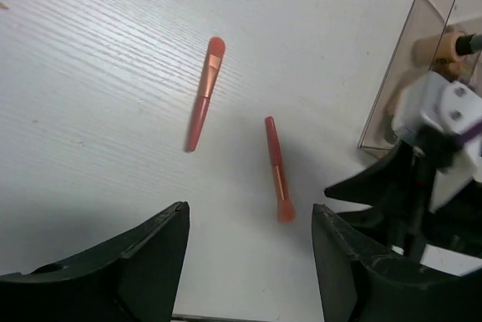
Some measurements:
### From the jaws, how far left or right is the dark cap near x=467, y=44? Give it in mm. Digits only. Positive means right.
+245

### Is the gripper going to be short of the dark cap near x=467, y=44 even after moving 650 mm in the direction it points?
No

